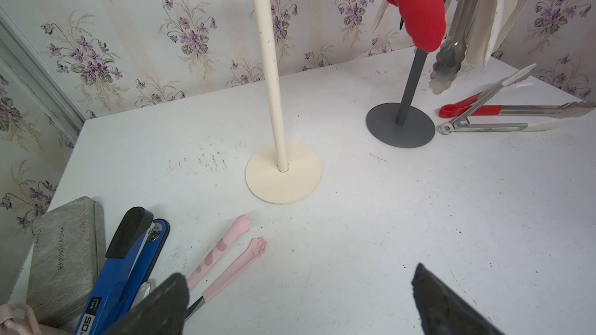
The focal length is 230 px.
(1) Which direction in the image, down or up, should the dark grey rack at (398, 128) be moved toward the blue stapler at (125, 270)?
Solution: down
(2) which way from the blue stapler at (125, 270) is the gripper in the image, left or right?
Solution: right
(3) The dark grey rack at (398, 128) is the destination. Which way should the blue stapler at (125, 270) be pushed: left or right?
Solution: right
(4) Which way, closer to the camera or farther from it, must the blue stapler at (125, 270) be carried to arrive at the dark grey rack at (398, 128)?
Solution: farther
